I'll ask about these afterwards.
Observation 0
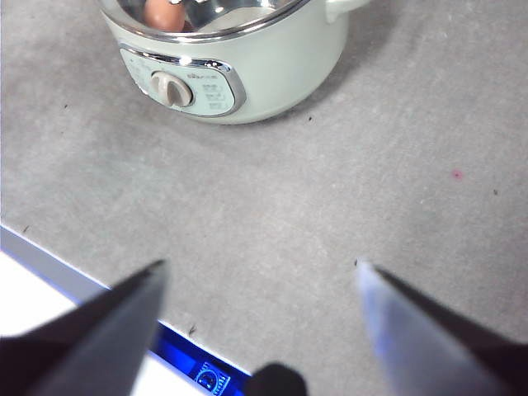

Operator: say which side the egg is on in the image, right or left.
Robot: left
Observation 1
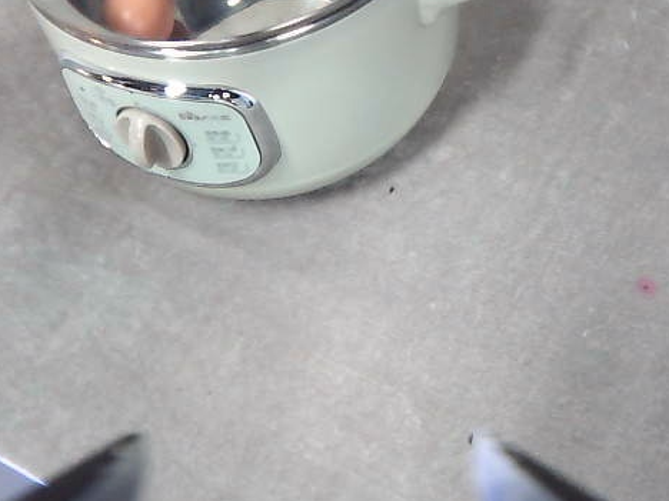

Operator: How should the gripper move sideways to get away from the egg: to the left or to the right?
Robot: right
